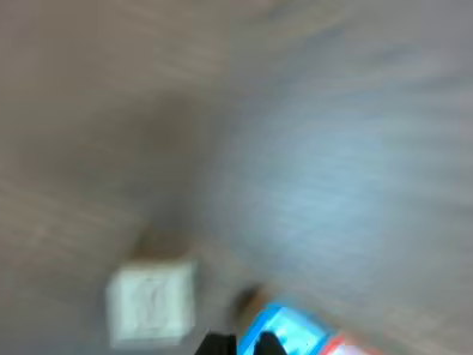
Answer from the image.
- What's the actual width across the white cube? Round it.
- 4 centimeters
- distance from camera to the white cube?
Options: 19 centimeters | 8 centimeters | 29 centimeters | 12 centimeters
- 19 centimeters
